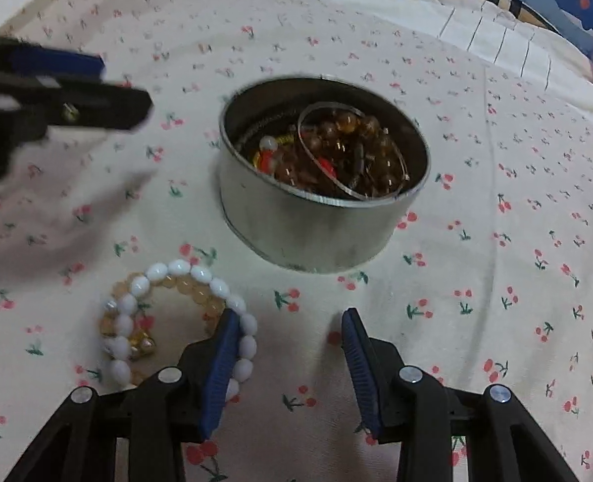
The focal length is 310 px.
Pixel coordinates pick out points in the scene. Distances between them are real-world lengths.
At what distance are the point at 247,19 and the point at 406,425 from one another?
389 millimetres

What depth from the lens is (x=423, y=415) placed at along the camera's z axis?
6.1cm

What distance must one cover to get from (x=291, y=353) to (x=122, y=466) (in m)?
0.085

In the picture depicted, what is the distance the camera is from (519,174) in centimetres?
19.0

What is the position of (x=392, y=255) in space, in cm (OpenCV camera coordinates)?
(4.7, 0.7, 14.4)

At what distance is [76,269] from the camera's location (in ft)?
0.388

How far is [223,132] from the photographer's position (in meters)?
0.115

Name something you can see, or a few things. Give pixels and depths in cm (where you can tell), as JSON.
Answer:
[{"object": "white bead bracelet", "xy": [171, 278]}, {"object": "round metal tin", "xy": [303, 219], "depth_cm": 11.2}]

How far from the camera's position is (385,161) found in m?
0.148

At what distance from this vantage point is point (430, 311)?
12.8 centimetres

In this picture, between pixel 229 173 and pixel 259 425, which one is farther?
pixel 229 173

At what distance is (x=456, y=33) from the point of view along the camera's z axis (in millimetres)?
395

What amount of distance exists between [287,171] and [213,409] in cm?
10.9

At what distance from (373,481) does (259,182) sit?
0.395ft

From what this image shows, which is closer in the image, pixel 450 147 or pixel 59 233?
pixel 59 233

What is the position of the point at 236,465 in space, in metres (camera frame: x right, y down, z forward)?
(-0.022, 0.082, 0.088)

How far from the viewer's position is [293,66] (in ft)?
0.774
